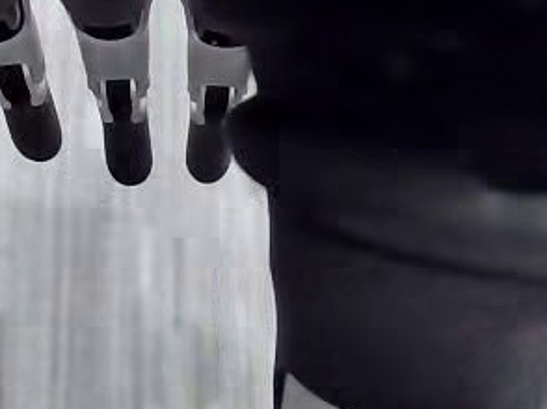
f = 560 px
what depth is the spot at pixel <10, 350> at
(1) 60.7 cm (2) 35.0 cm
(1)
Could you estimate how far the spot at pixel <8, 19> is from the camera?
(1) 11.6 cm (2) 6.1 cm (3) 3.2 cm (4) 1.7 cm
(1)
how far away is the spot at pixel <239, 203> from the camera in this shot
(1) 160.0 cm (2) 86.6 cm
(2)
